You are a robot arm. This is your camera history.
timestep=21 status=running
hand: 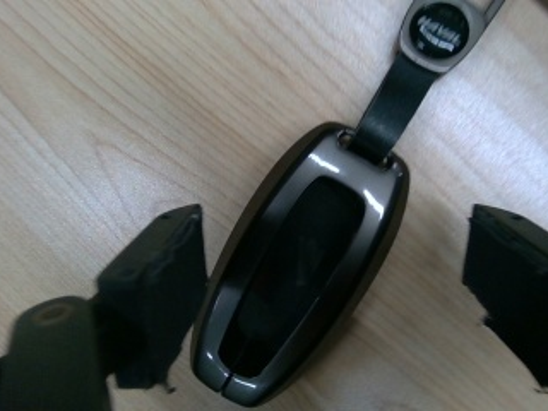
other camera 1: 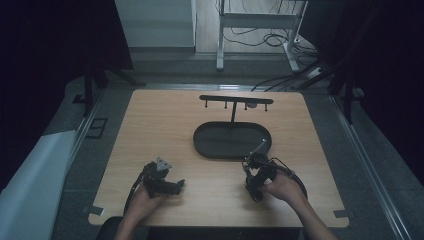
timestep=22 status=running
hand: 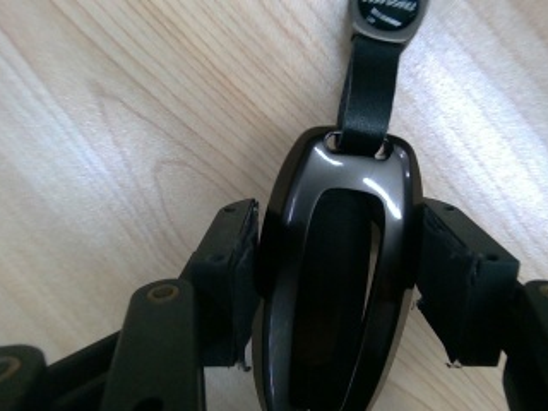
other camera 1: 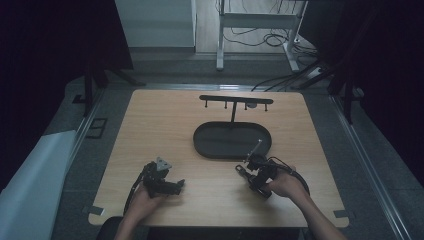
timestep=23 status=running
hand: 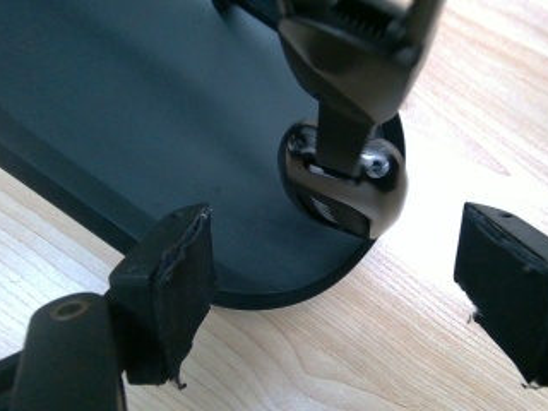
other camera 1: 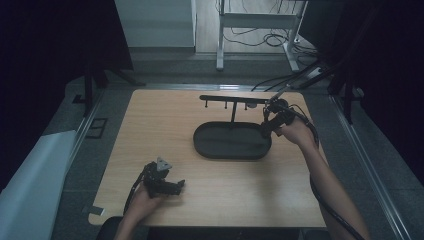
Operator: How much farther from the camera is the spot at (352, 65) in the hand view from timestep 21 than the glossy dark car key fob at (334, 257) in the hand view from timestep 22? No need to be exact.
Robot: 28 millimetres.
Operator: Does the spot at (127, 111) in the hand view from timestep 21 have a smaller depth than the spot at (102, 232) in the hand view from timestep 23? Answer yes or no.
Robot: Yes.
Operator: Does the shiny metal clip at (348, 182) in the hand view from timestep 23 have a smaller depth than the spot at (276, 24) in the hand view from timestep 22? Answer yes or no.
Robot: No.
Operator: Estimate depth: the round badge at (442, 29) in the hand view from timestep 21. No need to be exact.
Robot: Around 96 millimetres.
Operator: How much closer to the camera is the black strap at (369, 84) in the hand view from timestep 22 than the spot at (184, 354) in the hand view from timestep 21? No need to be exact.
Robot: 53 millimetres.
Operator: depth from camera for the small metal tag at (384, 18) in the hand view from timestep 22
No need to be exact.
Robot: Around 82 millimetres.
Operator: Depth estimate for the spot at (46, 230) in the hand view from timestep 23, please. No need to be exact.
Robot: Around 222 millimetres.
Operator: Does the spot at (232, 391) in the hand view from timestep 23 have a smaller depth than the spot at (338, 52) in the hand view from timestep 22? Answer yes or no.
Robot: No.
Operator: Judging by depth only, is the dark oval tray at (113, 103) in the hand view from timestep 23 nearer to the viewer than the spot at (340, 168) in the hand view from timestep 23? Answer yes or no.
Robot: No.
